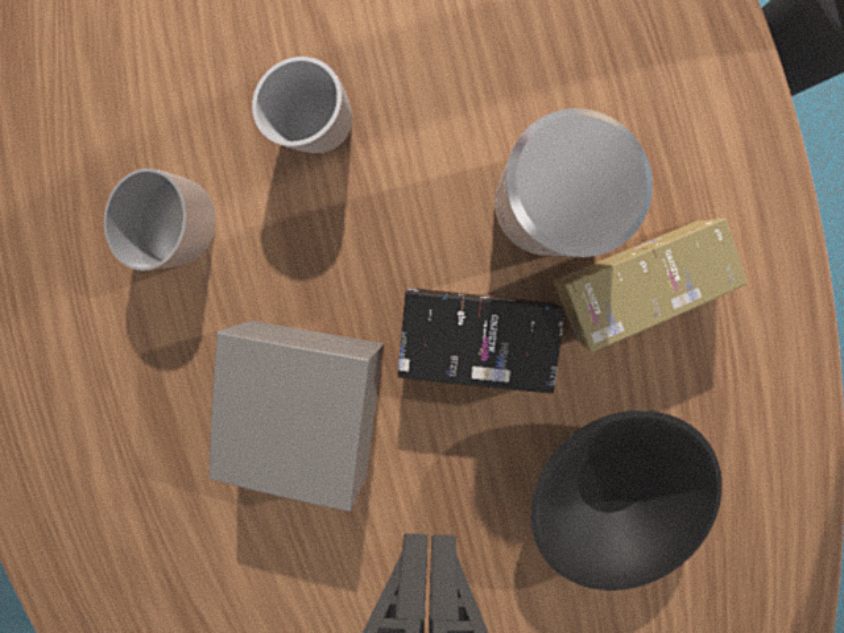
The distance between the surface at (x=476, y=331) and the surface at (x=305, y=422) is 11 cm.
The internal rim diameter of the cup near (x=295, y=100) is 5 cm.
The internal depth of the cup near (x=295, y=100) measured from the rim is 5 cm.
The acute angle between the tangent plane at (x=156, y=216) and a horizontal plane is 0 deg.
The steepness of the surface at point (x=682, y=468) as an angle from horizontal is 49 deg.
